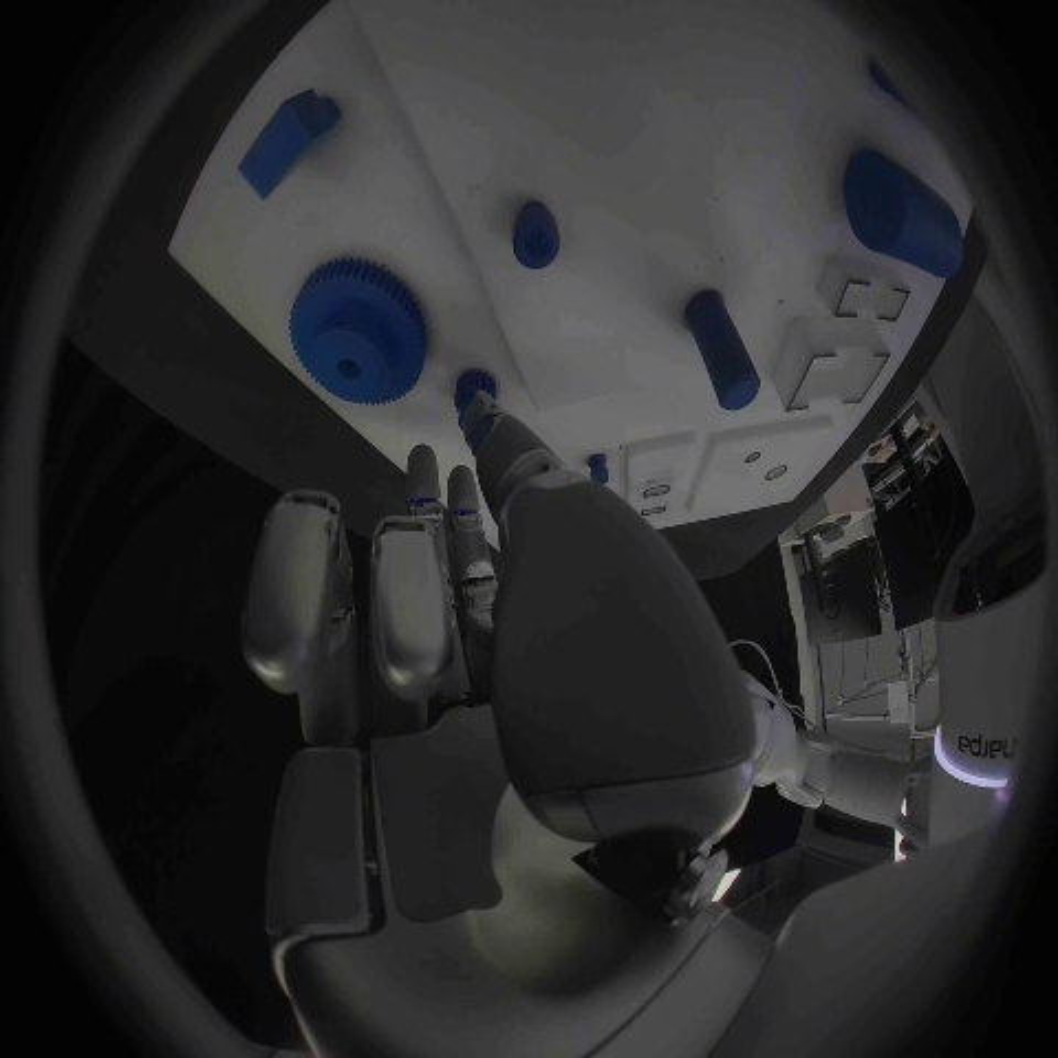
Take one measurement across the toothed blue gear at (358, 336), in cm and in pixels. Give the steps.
Physical size ≈ 5.2 cm
Edge pixels: (358, 258), (358, 402)
Apparent size = 402 - 258 = 144 px
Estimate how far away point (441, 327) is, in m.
0.12
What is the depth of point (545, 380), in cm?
13.6
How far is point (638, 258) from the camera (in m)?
0.08
